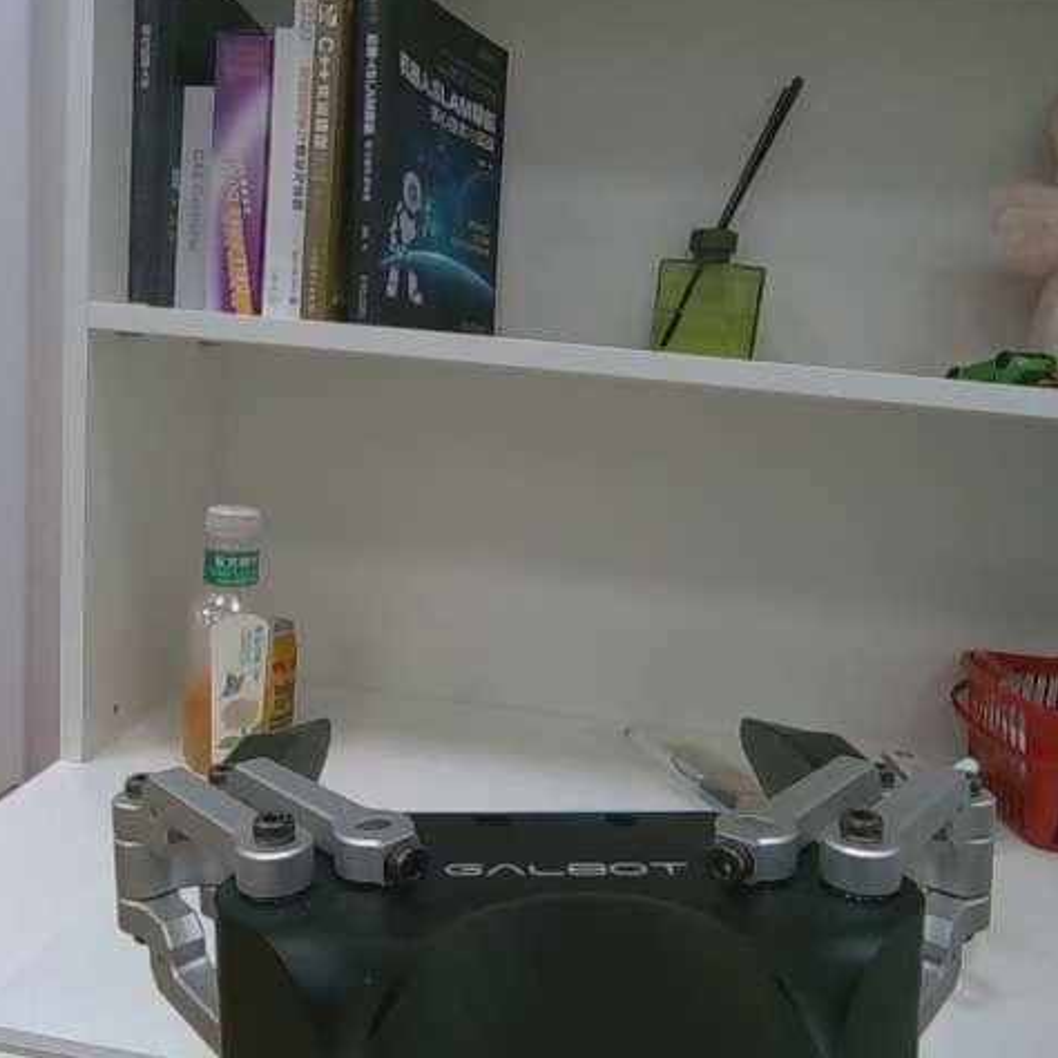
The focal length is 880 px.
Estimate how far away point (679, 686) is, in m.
0.82
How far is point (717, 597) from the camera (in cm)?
80.4
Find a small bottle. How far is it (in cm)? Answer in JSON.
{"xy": [724, 300], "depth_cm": 72.6}
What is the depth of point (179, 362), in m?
0.73
